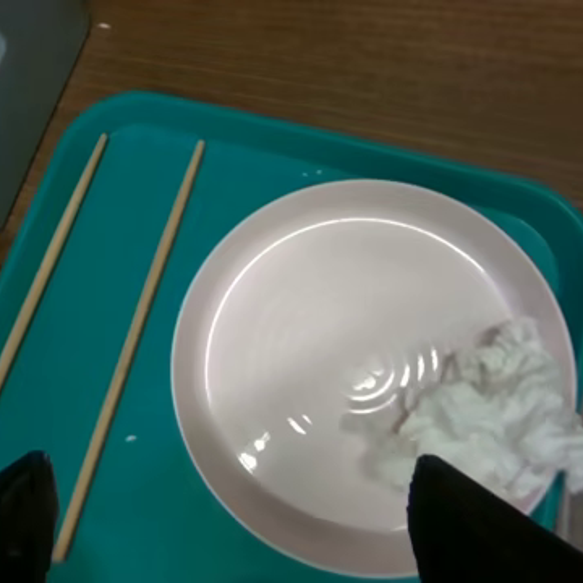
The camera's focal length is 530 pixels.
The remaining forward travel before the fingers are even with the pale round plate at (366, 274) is 17.9 cm.
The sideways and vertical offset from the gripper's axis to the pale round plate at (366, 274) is 6.9 cm to the right and 3.5 cm down.
